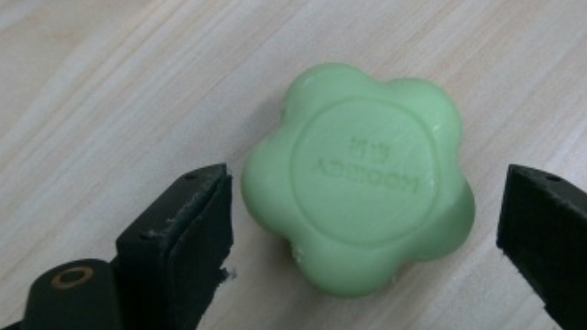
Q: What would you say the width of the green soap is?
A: 2.4 inches
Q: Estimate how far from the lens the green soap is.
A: 3.9 inches
